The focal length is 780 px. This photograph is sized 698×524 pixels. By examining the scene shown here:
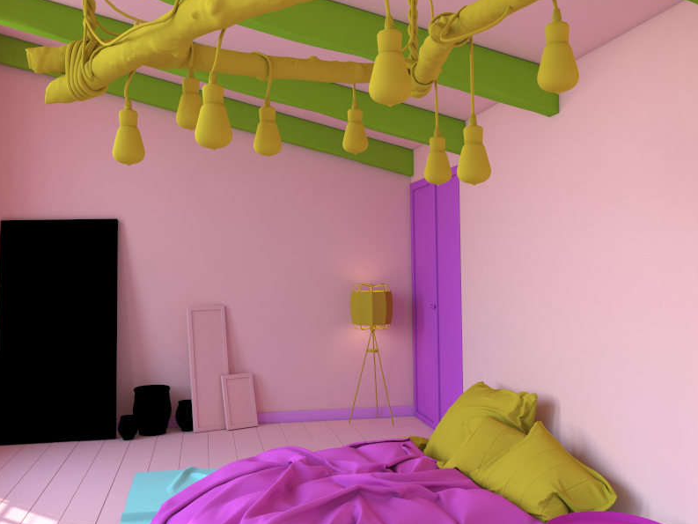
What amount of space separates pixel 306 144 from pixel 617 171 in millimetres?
4492

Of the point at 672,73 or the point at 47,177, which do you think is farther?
the point at 47,177

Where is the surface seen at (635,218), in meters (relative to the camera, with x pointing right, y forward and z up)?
(1.53, 4.20, 0.23)

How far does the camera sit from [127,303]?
8133 mm

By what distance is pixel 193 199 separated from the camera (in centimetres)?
825

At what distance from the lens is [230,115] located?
820 cm

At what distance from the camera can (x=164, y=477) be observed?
20.6 ft

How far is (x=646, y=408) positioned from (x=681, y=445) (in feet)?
1.07

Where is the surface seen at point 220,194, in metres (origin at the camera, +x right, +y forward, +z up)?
(-1.37, 8.31, 0.72)

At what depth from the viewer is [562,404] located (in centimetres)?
509

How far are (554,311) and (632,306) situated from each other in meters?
0.95

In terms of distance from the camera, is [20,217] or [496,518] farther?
[20,217]

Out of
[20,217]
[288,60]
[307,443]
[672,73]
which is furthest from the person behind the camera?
[20,217]

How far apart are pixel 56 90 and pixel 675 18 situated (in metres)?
2.90

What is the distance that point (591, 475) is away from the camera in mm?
4425

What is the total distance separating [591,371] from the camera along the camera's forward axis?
185 inches

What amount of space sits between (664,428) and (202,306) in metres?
5.35

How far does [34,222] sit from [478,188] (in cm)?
450

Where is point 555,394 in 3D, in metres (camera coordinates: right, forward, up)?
(1.36, 5.19, -0.87)

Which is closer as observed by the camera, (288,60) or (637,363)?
(288,60)

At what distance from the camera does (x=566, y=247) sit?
197 inches

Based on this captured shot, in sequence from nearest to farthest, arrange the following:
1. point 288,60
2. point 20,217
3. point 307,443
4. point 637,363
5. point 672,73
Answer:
point 288,60 → point 672,73 → point 637,363 → point 307,443 → point 20,217

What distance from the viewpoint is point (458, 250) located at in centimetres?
709
